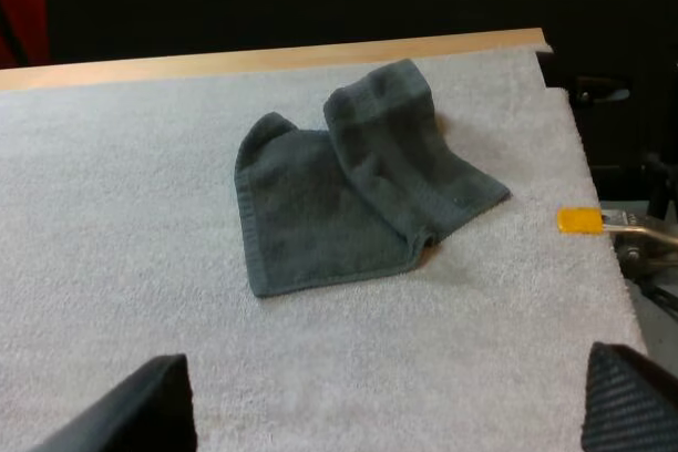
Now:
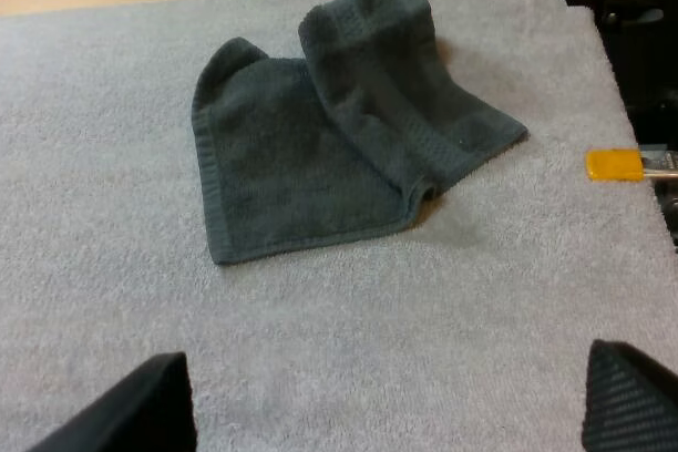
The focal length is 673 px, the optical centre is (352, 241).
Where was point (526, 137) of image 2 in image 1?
[509, 197]
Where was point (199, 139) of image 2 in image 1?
[241, 194]
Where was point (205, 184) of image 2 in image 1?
[245, 231]
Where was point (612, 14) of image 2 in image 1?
[585, 94]
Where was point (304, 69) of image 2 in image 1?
[327, 139]
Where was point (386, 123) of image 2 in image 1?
[394, 184]
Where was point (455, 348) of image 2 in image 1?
[449, 364]
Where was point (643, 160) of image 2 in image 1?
[603, 217]
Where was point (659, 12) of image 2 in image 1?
[626, 92]
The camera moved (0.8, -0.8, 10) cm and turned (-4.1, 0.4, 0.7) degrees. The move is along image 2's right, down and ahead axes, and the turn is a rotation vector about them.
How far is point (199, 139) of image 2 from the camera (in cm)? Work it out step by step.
Same point in image 1: (241, 194)
Lens distortion: small
Corrected for the turn = (241, 194) rotated by (4.1, -0.4, -0.7) degrees = (234, 147)
Shift in x = 234 - 199 = 35 px
Pixels from centre = 234 - 352 = -118 px
Depth = (focal length * move right - pixels from centre * move ahead) / shift = (673 * 0.8 - (-118) * 10) / 35 = (538.4 - (-1180)) / 35 = 1718.4 / 35 = 49.1 cm
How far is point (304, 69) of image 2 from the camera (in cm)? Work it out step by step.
Same point in image 1: (327, 139)
Lens distortion: small
Corrected for the turn = (327, 139) rotated by (4.1, -0.4, -0.7) degrees = (320, 89)
Shift in y = 89 - 69 = 20 px
Pixels from centre = 89 - 241 = -152 px
Depth = (focal length * move down - pixels from centre * move ahead) / shift = (673 * (-0.8) - (-152) * 10) / 20 = (-538.4 - (-1520)) / 20 = 981.6 / 20 = 49.1 cm
